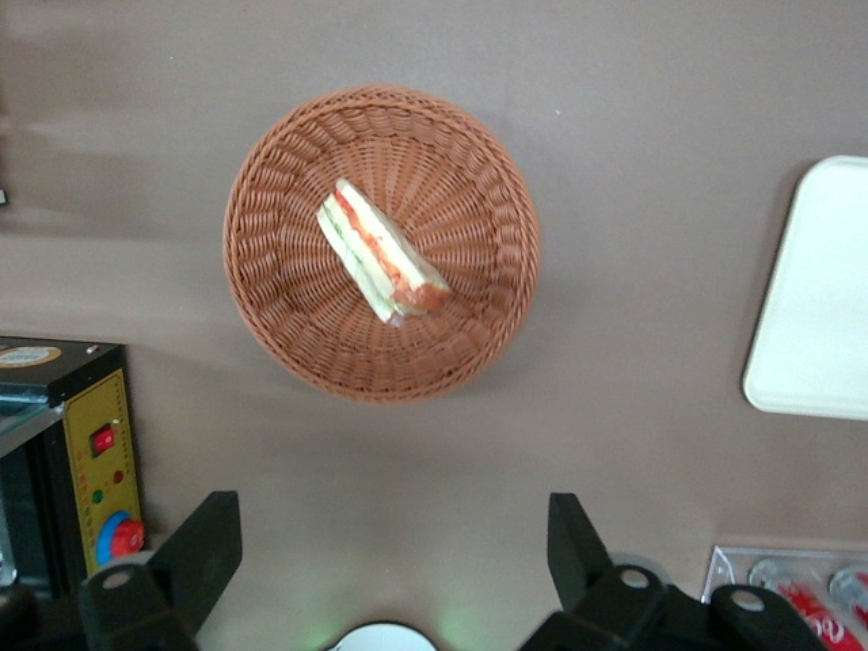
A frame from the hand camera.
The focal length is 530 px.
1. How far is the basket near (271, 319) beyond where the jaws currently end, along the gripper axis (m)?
0.366 m.
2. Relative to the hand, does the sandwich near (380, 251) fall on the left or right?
Left.
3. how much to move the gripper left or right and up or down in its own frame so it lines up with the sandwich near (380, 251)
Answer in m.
Left: 0.034 m, up: 0.073 m.
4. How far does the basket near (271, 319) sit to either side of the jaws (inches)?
Left: 5.9 in.
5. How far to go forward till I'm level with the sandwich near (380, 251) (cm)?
29.4 cm.
